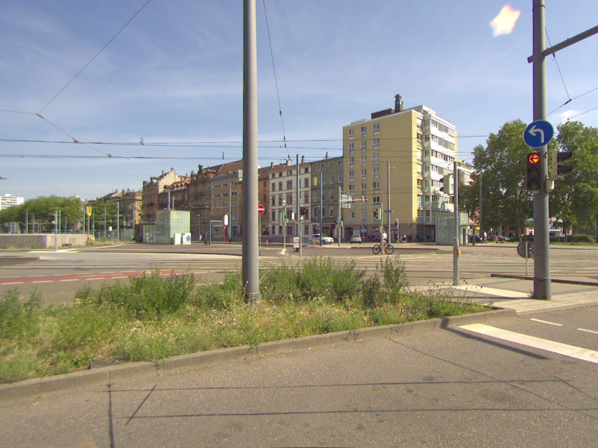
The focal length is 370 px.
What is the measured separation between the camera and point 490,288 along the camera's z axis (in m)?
9.24

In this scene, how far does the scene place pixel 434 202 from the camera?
6852 centimetres

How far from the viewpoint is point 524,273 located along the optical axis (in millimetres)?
11813

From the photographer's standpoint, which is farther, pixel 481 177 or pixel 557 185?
pixel 481 177

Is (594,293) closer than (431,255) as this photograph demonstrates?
Yes

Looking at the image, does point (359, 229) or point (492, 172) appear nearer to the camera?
point (492, 172)

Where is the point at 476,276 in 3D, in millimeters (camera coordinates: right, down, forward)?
(5845, 1656, 11828)

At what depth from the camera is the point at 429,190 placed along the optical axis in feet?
219

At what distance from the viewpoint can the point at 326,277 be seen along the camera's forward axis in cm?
780

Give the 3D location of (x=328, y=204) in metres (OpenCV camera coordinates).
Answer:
(6.39, -4.08, 78.50)

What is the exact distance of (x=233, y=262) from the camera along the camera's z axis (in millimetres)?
8190

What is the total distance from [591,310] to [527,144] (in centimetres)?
362

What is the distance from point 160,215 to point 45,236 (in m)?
13.9

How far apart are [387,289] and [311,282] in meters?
1.63

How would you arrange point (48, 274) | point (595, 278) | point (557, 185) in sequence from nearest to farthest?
1. point (595, 278)
2. point (48, 274)
3. point (557, 185)

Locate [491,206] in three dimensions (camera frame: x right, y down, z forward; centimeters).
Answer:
(3657, -325, 6843)

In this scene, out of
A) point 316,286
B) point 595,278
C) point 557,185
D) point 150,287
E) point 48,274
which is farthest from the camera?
point 557,185

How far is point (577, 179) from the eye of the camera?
183 ft

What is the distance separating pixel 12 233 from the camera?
36411mm

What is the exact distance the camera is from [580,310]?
21.7 feet

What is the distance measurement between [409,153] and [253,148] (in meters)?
63.0

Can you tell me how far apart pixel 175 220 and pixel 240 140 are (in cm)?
4403

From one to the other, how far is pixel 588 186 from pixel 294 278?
6392cm
